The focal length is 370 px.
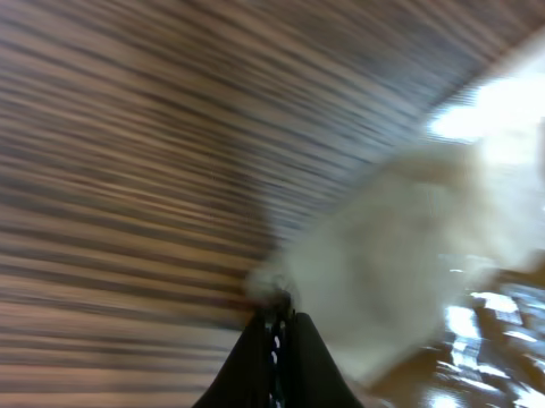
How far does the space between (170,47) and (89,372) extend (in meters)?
0.08

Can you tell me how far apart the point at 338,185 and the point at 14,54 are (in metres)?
0.06

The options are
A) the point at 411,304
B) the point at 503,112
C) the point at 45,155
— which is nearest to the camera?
the point at 45,155

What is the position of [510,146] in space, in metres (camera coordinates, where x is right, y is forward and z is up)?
(0.062, 0.093, 0.015)

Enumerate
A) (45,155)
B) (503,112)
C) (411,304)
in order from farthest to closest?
1. (411,304)
2. (503,112)
3. (45,155)

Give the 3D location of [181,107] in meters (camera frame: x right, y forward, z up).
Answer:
(-0.016, 0.067, 0.017)

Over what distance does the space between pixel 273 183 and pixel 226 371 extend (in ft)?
0.12

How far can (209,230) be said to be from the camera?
8.0cm

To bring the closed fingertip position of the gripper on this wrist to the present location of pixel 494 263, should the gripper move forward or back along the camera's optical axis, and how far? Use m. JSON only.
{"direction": "forward", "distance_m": 0.019}

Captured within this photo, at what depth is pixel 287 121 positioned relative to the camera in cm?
7.2

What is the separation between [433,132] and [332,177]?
0.087 ft

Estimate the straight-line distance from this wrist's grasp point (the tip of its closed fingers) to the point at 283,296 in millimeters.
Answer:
10

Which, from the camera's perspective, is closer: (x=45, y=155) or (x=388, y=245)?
(x=45, y=155)

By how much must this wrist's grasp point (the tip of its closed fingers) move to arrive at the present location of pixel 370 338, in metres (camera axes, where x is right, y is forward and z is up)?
(0.029, 0.017, -0.008)

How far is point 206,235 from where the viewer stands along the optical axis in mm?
80

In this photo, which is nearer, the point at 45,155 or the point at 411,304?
the point at 45,155

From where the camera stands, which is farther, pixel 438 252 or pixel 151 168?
pixel 438 252

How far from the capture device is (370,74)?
73 mm

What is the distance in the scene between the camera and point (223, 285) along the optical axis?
87 mm

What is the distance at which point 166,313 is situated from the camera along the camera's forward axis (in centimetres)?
8.8

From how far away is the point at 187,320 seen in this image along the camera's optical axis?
0.09 m

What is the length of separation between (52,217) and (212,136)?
34mm

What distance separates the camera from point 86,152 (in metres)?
0.07

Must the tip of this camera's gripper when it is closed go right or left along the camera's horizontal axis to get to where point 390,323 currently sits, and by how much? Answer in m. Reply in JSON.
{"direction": "right", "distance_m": 0.034}

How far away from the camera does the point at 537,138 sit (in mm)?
95

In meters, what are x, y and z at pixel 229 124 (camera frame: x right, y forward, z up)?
(-0.008, 0.069, 0.015)

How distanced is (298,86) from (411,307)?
78 mm
